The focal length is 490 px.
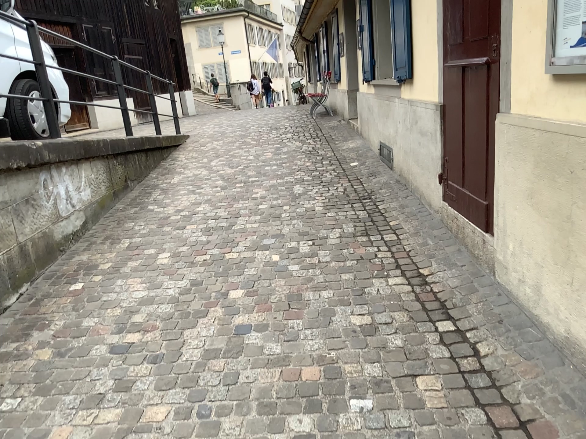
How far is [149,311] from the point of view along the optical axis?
2.94 meters

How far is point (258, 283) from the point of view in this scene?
3164 mm

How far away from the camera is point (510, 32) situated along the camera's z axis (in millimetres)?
2266

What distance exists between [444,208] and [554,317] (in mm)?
1459

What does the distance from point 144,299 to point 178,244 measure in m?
0.91

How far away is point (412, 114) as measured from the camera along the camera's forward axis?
404cm

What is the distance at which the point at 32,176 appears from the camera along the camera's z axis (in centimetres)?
367

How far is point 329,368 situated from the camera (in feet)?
7.39

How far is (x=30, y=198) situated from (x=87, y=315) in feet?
3.93

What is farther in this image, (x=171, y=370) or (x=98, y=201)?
(x=98, y=201)

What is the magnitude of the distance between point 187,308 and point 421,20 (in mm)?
2698

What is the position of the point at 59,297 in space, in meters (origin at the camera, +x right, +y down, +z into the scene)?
(-1.54, 0.52, 3.27)

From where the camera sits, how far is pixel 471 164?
2846mm

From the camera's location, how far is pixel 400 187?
15.2 ft

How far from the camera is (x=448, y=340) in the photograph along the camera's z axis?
2348 mm

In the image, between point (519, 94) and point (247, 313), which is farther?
point (247, 313)

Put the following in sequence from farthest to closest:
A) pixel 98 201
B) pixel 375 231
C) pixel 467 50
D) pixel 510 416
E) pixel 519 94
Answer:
pixel 98 201, pixel 375 231, pixel 467 50, pixel 519 94, pixel 510 416

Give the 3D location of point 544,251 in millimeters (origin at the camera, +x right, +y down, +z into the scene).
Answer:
(1126, 139, 2129)

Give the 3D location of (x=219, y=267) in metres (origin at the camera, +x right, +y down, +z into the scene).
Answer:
(-0.49, 0.34, 3.46)

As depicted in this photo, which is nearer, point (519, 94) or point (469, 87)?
point (519, 94)

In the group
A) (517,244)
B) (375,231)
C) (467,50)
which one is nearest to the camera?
(517,244)

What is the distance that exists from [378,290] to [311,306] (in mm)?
422

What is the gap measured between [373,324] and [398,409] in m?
0.64
